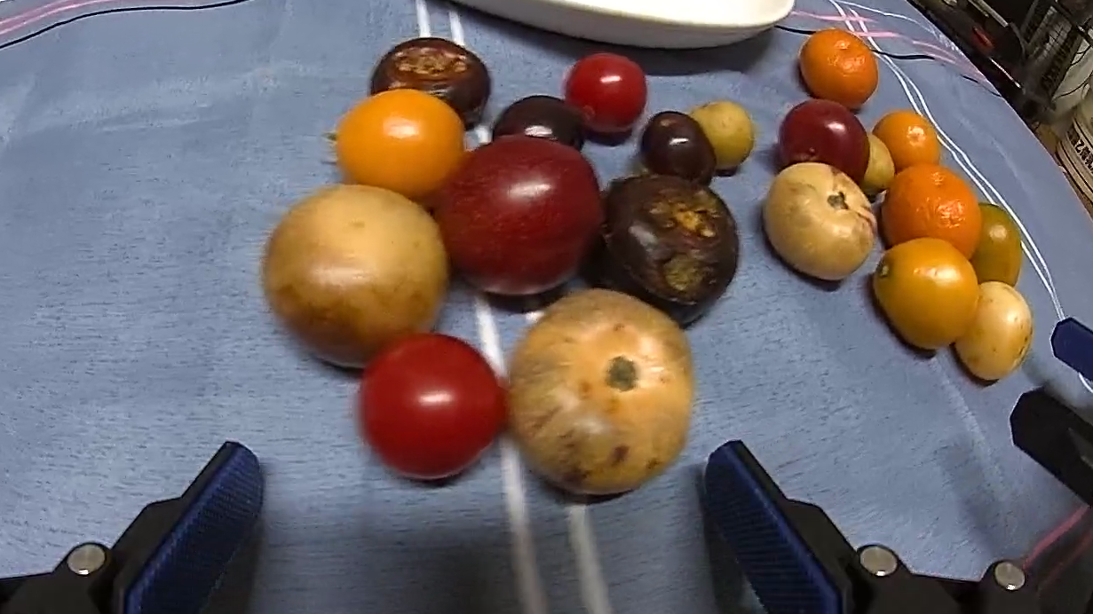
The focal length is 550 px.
(1) Reading across the image the way English is read, which one comes earlier, the tan round fruit at (600,391) or the red tomato at (431,405)? Answer in JSON.
Solution: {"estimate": "the red tomato"}
(2) From the camera's perspective, is 'to the right of the tan round fruit at (600,391)' a wrong description of where the red tomato at (431,405) is? Answer in JSON.
Solution: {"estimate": "yes"}
